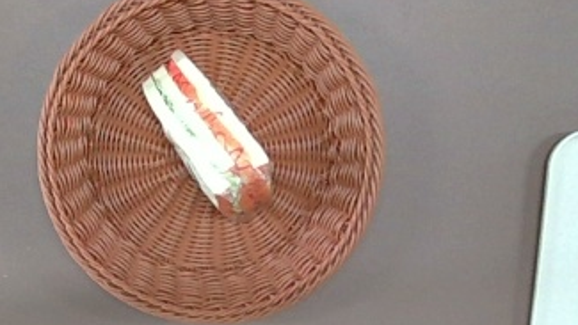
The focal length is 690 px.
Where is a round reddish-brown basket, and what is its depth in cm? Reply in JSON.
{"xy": [134, 219], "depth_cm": 63.7}
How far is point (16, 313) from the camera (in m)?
0.67
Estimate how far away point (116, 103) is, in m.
0.62
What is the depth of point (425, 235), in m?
0.65
